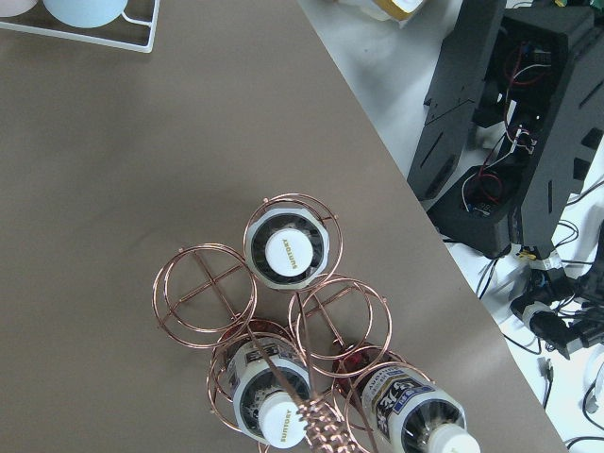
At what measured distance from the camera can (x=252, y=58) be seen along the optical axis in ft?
1.607

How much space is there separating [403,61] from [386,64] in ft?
0.084

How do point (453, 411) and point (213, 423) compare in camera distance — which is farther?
point (213, 423)

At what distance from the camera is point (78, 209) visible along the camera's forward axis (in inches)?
18.24

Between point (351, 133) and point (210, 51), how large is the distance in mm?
180

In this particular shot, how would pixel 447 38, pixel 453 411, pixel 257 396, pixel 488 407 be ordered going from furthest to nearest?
pixel 447 38 > pixel 488 407 > pixel 453 411 > pixel 257 396

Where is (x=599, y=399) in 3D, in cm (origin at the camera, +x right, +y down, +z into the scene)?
(44.5, 25.5, 65.2)

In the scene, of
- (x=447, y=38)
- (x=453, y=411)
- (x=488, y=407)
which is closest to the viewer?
(x=453, y=411)

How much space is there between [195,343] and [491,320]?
343 millimetres

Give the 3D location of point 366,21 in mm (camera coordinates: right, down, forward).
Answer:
(89, -289, 610)

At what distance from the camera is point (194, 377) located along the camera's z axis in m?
0.478

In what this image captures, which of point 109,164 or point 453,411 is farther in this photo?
point 109,164

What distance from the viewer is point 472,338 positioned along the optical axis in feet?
1.704

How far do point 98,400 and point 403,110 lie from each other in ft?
1.713

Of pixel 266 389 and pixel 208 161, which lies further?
pixel 208 161

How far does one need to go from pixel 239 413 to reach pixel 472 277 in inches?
17.19

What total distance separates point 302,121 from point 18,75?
302mm

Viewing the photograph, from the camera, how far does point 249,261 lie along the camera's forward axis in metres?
0.313

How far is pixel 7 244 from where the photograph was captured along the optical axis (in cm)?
45.3

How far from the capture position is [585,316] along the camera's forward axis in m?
0.540

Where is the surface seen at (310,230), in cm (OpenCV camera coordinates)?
(0.6, 0.1, 30.8)

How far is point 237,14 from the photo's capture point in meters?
0.488

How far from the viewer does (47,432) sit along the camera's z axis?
457 millimetres
